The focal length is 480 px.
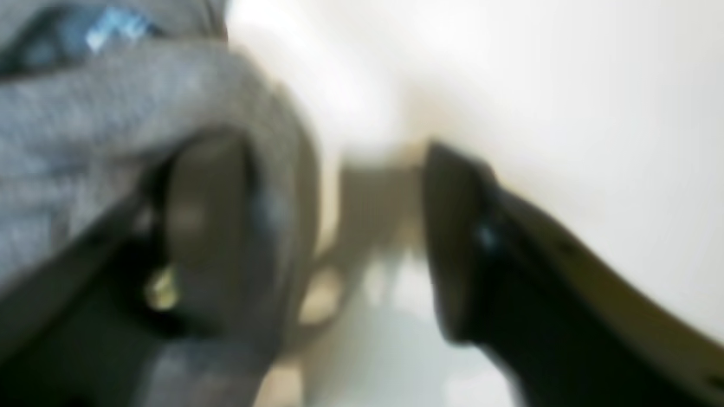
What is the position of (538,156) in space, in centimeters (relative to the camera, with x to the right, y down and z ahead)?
(6.8, -1.8, 19.1)

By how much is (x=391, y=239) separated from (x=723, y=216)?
0.14 m

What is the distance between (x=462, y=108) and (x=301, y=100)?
6.0 centimetres

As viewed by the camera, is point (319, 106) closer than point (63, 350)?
No

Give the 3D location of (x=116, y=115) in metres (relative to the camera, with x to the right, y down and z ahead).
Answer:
(-0.073, -0.026, 0.135)

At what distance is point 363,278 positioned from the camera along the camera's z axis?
200 mm

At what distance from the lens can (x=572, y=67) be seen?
181 mm

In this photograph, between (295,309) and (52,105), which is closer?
(52,105)

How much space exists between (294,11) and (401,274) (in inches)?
4.37

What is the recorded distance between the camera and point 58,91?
0.439ft

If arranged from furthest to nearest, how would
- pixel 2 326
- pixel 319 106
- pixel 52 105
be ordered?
pixel 319 106
pixel 52 105
pixel 2 326

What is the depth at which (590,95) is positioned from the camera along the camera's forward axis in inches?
7.29

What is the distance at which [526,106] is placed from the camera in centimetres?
18.4

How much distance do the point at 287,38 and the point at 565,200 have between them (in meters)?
0.13

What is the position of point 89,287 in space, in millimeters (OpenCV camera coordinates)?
(-41, 12, 68)

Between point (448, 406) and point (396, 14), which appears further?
point (448, 406)

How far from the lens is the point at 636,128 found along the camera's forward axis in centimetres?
19.2

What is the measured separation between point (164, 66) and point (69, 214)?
5.6 cm

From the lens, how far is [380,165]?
0.18 m

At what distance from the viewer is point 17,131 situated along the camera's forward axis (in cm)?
13.6

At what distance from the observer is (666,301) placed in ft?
0.72

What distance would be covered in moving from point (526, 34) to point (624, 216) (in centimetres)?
8.8

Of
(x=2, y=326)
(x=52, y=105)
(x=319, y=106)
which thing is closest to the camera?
(x=2, y=326)
